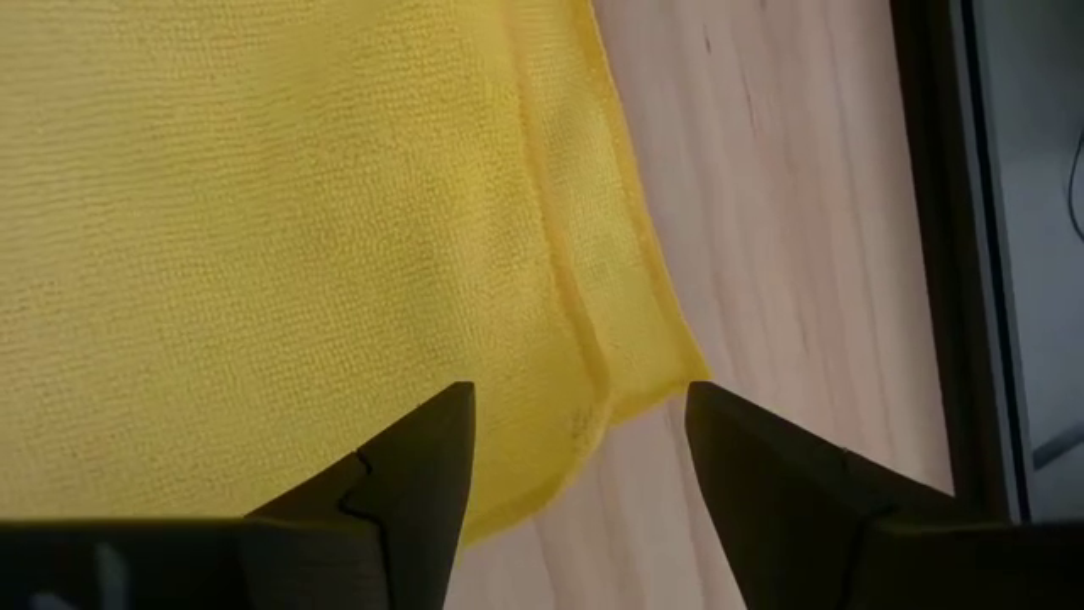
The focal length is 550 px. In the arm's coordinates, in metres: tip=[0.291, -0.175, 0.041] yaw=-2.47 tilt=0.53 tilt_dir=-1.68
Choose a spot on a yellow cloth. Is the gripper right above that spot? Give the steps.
Yellow cloth: at (326, 227)
Spot straight below the gripper: (509, 375)
Offset right in the image ≈ -0.049 m
Offset up in the image ≈ 0.039 m
Image right, in the arm's axes = (cos(yaw), sin(yaw)) = (cos(-2.47), sin(-2.47)) = (-0.783, -0.622)
Image up, in the arm's axes = (-sin(yaw), cos(yaw)) = (0.622, -0.783)
Move = offset right * image right + offset up * image up = -0.049 * (-0.783, -0.622) + 0.039 * (0.622, -0.783) = (0.063, 0.000) m
Goal = tip + move = (0.291, -0.175) + (0.063, 0.000) = (0.354, -0.175) m
Distance to move = sqrt(0.063^2 + 0.000^2) = 0.063 m
Lined up (within 0.02 m)? 0.063 >= 0.02, so no
